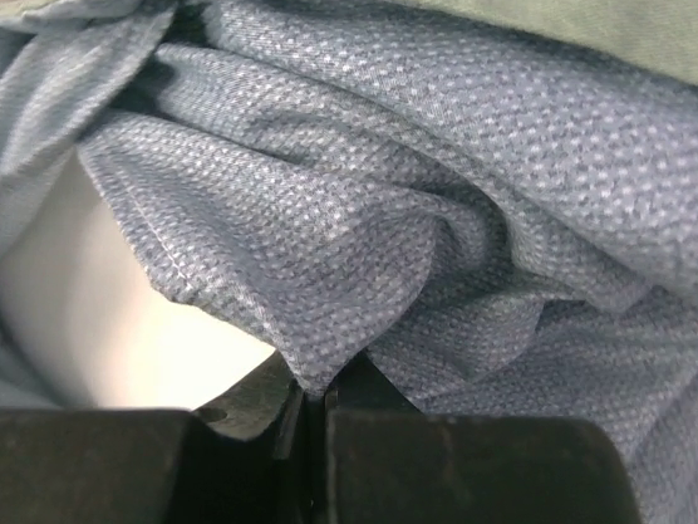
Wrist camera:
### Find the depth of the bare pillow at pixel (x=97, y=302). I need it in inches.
7.7

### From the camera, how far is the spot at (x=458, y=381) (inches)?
4.9

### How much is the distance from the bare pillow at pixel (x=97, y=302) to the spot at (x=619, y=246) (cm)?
18.4

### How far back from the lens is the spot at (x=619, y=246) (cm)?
9.2

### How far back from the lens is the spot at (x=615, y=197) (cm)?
8.9

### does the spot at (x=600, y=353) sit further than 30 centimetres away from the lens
No

